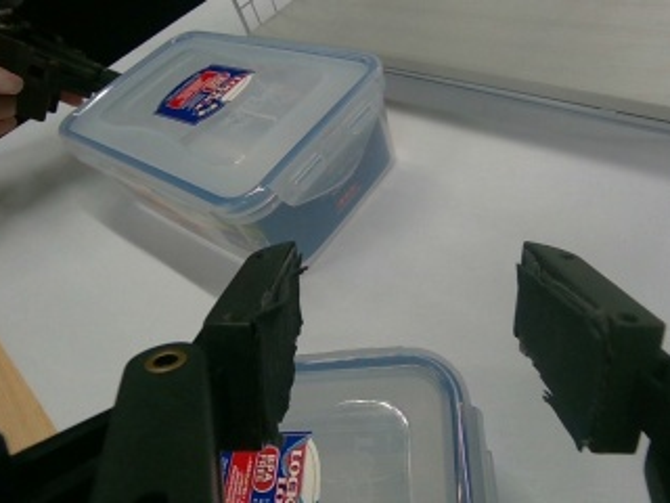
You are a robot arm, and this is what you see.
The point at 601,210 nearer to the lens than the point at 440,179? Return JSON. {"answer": true}
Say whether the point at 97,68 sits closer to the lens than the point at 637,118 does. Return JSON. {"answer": false}
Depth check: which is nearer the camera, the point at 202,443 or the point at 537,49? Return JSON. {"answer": "point at 202,443"}
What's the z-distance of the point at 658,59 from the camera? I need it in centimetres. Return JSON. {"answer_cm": 25.6}
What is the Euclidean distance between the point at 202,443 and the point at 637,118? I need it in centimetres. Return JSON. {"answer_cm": 28.5}
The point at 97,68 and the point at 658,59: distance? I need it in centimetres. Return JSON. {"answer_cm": 37.6}
